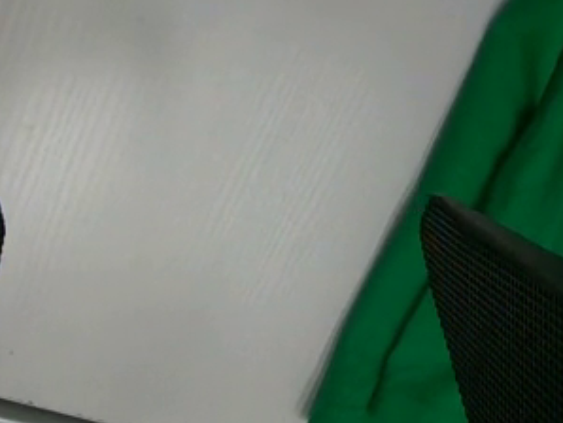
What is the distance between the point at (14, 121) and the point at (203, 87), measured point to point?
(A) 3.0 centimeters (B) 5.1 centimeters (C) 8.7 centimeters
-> (C) 8.7 centimeters
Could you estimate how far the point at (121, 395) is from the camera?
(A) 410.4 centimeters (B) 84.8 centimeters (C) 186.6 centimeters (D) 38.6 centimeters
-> (D) 38.6 centimeters
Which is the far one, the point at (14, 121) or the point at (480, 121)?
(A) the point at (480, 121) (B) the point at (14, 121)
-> (A) the point at (480, 121)
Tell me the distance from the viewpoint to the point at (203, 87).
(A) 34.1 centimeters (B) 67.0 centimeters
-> (A) 34.1 centimeters
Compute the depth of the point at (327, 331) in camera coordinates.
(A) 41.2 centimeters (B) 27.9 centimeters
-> (A) 41.2 centimeters
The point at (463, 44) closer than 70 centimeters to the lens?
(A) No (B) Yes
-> (B) Yes
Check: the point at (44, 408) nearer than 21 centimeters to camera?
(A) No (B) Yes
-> (A) No
